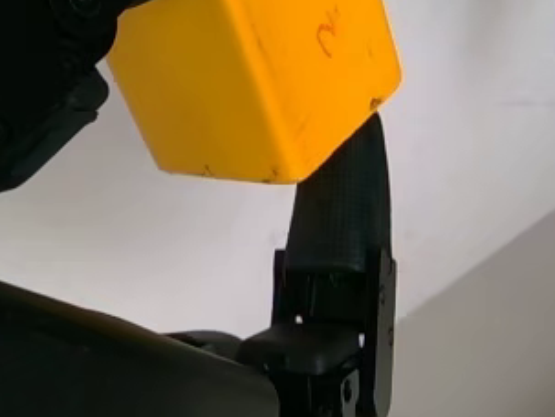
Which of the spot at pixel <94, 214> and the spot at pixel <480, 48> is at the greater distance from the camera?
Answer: The spot at pixel <480, 48> is the farther one.
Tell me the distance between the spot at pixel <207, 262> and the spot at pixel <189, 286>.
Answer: Best guess: 2.0 cm.
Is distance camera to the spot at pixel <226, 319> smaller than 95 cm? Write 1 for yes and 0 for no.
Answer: 1
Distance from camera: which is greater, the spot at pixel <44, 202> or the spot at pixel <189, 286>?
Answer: The more distant is the spot at pixel <189, 286>.
